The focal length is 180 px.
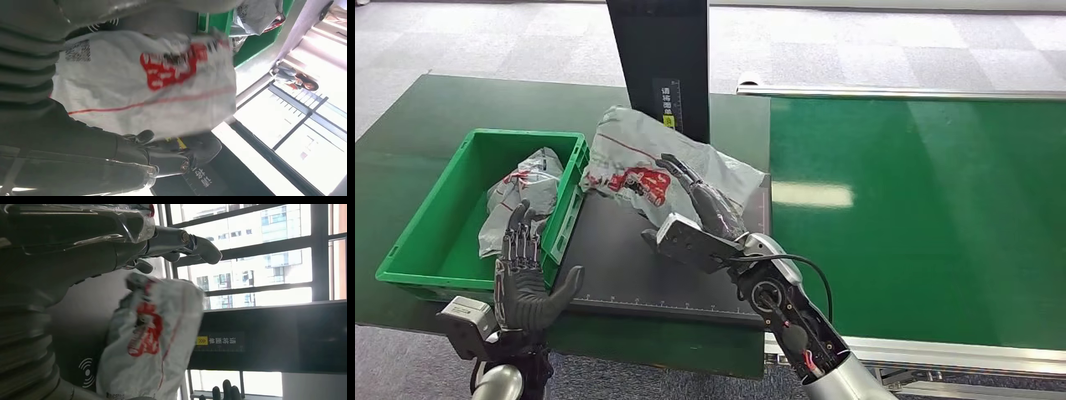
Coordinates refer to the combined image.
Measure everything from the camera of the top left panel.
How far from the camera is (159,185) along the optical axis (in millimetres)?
262
